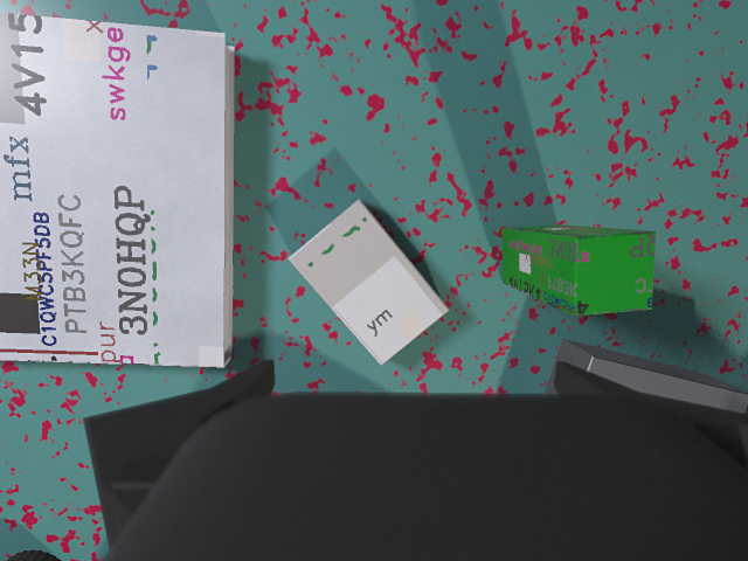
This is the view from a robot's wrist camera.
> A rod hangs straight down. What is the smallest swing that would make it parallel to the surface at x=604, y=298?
90 deg.
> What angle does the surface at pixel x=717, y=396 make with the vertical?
90 deg.
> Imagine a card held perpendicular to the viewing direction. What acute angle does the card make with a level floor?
10 deg.
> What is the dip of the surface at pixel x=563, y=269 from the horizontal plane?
90 deg.
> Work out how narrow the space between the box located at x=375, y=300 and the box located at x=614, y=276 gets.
3.4 centimeters.
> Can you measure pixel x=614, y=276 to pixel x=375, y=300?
10.3 centimeters.
